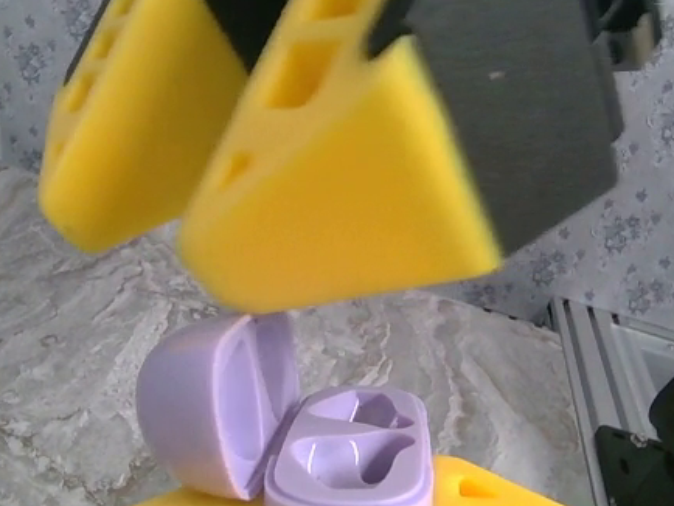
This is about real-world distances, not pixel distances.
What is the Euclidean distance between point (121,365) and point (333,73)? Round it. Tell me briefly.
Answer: The distance from point (121,365) to point (333,73) is 0.44 meters.
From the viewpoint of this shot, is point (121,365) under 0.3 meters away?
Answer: Nope.
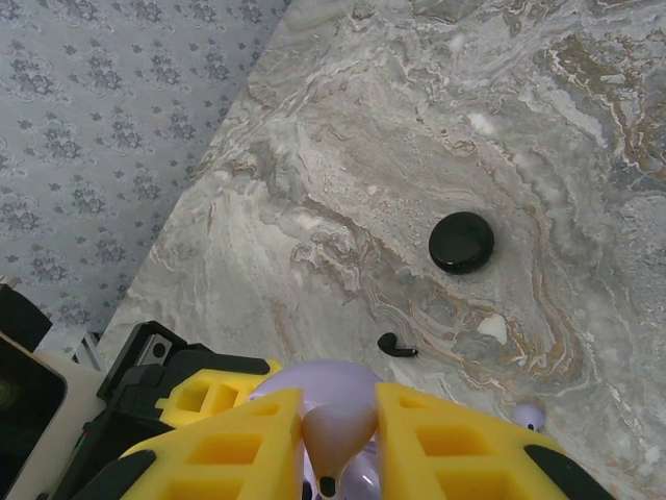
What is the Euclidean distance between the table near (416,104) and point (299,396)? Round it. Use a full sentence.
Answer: The distance from the table near (416,104) to point (299,396) is 0.38 meters.
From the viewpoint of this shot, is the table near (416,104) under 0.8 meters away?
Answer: Yep.
